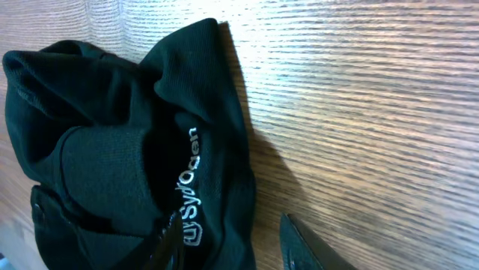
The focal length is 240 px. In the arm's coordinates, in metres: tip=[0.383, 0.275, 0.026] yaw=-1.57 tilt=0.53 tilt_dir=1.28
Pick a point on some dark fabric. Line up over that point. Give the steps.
Dark fabric: pixel (127, 131)
Going straight down, the gripper lands at: (272, 184)
Error right in the image ~ -0.050 m
Error up in the image ~ 0.031 m
Image right, in the arm's axes = (cos(yaw), sin(yaw)) = (cos(-1.57), sin(-1.57)) = (0.001, -1.000)
Image up, in the arm's axes = (-sin(yaw), cos(yaw)) = (1.000, 0.001)
Move = error right * image right + error up * image up = -0.050 * (0.001, -1.000) + 0.031 * (1.000, 0.001) = (0.031, 0.050) m
Goal = tip + move = (0.383, 0.275) + (0.031, 0.050) = (0.414, 0.325) m
Length of the move = sqrt(0.031**2 + 0.050**2) = 0.059 m
Lined up already (within 0.02 m)? 0.059 >= 0.02, so no
